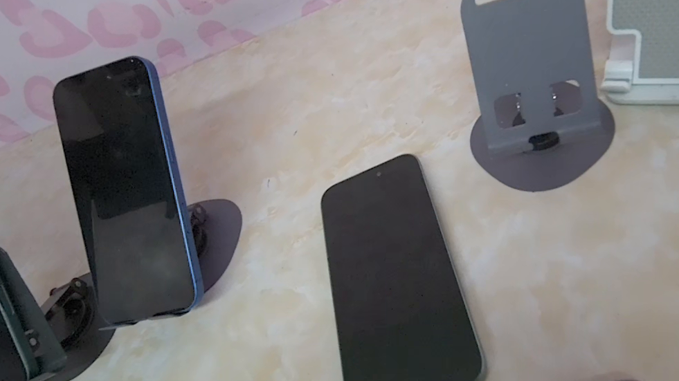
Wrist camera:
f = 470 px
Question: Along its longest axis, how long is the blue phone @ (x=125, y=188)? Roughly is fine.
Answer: approx. 15cm

